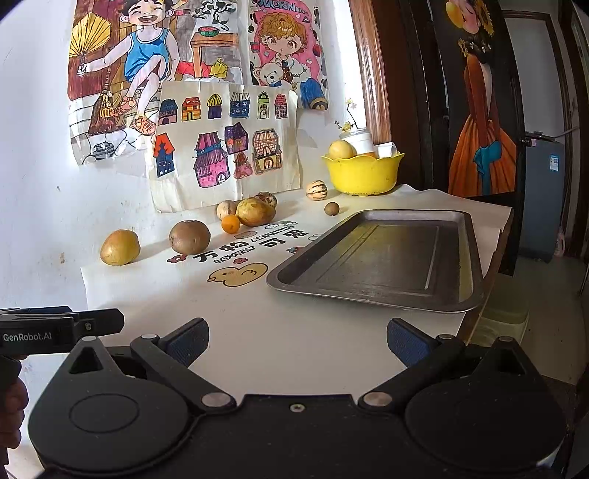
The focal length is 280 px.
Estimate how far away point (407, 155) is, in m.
0.765
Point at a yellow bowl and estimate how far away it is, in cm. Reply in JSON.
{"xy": [363, 171], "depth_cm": 58.8}
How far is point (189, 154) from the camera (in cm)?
47.2
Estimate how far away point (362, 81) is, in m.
0.658
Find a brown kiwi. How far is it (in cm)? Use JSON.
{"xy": [190, 237], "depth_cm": 36.3}
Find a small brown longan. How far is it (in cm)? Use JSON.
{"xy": [331, 208], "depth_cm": 50.7}
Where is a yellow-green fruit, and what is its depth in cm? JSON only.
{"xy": [254, 211], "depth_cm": 46.6}
